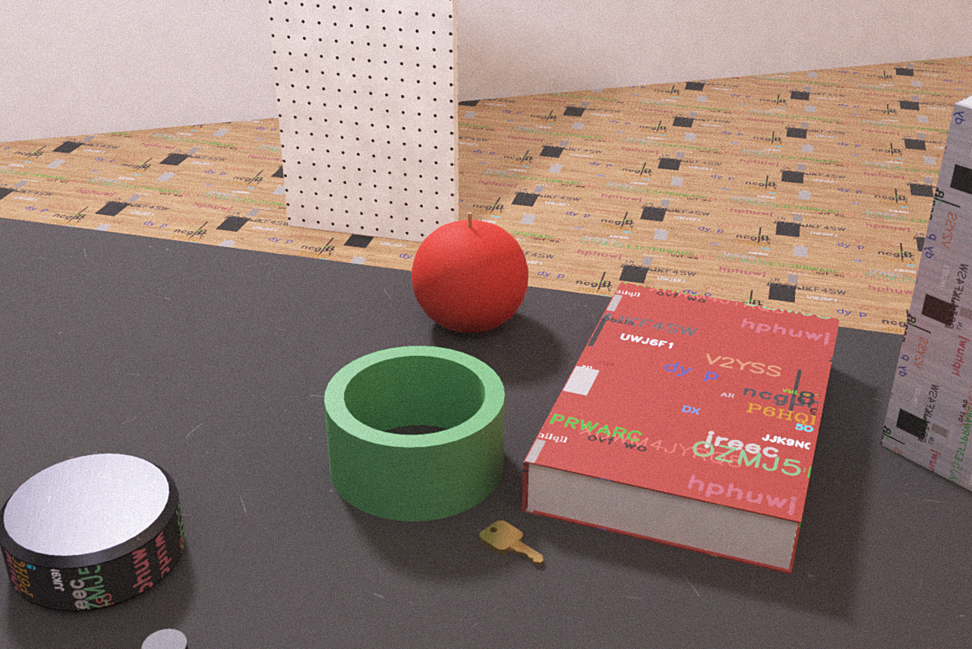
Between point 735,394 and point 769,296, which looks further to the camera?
point 769,296

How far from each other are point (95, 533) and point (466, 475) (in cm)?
18.4

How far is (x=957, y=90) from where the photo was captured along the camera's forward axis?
387.2cm

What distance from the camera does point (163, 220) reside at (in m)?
2.990

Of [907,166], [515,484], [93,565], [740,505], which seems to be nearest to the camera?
[93,565]

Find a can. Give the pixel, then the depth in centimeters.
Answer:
(92, 532), 55.0 centimeters

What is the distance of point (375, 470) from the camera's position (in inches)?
23.57

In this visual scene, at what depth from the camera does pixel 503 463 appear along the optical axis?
64.7 cm

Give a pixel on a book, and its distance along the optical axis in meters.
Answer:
(688, 425), 0.628 meters

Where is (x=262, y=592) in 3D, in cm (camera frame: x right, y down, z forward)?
(-10.8, 12.9, 56.6)

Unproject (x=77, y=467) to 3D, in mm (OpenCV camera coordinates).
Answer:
(-207, 72, 592)

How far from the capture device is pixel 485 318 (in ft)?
2.442

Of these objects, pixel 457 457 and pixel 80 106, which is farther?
pixel 80 106

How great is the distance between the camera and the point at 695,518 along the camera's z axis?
0.584 m

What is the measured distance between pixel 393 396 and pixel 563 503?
124 millimetres

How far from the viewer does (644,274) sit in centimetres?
275.0

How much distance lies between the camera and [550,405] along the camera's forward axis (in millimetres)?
703

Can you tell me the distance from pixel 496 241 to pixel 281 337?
0.512ft

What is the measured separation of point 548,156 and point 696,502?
2841mm
